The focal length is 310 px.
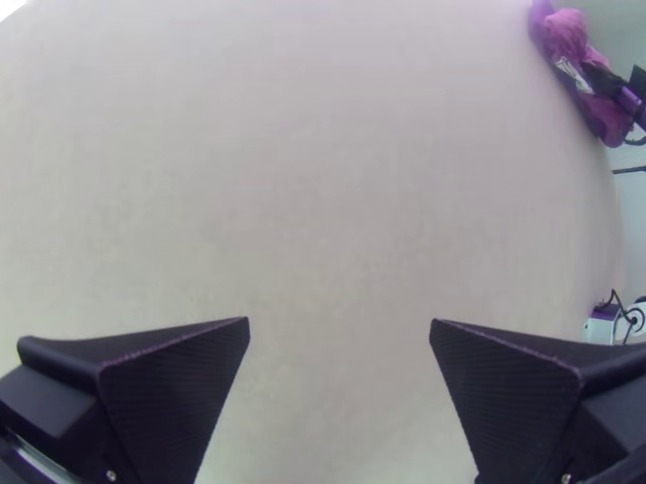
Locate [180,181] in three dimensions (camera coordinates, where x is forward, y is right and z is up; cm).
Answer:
(19.1, -9.6, 4.1)

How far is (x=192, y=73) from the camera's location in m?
0.192

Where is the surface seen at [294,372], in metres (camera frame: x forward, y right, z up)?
(0.215, -0.022, -0.096)

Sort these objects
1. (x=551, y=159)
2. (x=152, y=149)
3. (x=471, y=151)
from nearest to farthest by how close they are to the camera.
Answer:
(x=152, y=149) → (x=471, y=151) → (x=551, y=159)

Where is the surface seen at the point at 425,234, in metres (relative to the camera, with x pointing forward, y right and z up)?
(0.255, 0.088, 0.007)

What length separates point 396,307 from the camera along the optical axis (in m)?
0.244

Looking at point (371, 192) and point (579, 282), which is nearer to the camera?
point (371, 192)

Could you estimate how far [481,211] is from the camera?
0.281 m

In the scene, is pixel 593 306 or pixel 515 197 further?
pixel 593 306

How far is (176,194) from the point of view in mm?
190

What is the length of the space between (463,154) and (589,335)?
1.464ft

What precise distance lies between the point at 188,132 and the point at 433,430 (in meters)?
0.347

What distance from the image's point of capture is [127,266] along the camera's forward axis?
17.8cm

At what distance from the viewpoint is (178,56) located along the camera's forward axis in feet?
0.617

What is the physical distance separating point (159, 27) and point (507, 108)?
382mm

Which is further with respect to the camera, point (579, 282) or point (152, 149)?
point (579, 282)

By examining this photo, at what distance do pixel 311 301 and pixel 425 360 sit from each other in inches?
4.90

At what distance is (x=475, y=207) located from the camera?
27.8 centimetres

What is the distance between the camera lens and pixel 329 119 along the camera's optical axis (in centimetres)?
22.8

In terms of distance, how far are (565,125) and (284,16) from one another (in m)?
0.462

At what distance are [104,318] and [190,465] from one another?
0.156 m

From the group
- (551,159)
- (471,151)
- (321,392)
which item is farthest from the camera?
(551,159)

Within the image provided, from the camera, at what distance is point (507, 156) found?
0.987 ft
